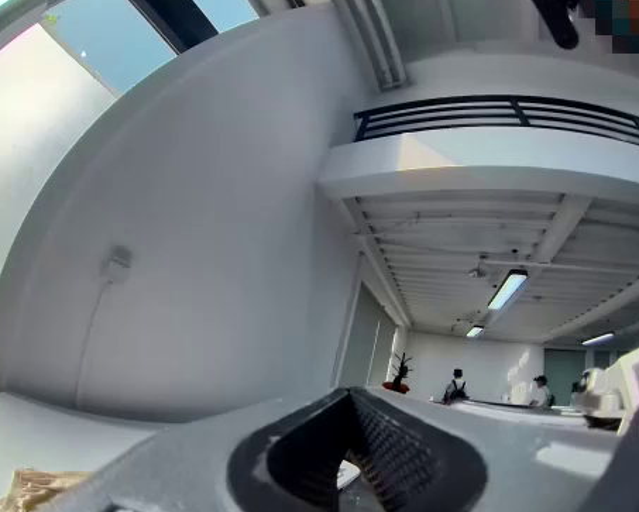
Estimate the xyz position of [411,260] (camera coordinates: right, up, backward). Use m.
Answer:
(1.223, -0.037, -2.696)

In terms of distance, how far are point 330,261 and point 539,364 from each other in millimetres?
6197

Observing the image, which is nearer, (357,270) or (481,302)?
(357,270)

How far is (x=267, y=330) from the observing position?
4.045ft

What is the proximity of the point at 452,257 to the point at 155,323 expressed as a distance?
2.790 meters

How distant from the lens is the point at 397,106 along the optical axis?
6.529ft

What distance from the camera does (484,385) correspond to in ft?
12.124

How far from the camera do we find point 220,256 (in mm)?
1003

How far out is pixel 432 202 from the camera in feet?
5.656

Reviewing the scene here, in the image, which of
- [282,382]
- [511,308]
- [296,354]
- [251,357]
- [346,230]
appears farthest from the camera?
[511,308]

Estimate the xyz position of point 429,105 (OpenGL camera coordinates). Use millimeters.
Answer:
(1060, 1597, -1824)

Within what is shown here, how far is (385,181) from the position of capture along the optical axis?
55.32 inches

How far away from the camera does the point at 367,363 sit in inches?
129.02

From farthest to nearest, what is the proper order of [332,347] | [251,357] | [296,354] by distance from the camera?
1. [332,347]
2. [296,354]
3. [251,357]

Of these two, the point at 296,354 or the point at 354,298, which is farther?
the point at 354,298

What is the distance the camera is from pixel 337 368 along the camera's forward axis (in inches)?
76.66

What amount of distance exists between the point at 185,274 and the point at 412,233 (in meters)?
2.107

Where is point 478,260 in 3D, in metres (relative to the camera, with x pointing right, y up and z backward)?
(1.877, 0.000, -2.123)

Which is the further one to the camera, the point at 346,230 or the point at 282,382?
the point at 346,230

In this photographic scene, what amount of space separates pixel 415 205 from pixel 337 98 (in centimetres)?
130.3

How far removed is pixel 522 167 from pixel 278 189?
147.7 cm

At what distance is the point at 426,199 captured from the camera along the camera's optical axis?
1.724 metres

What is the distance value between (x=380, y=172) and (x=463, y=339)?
17.523 ft
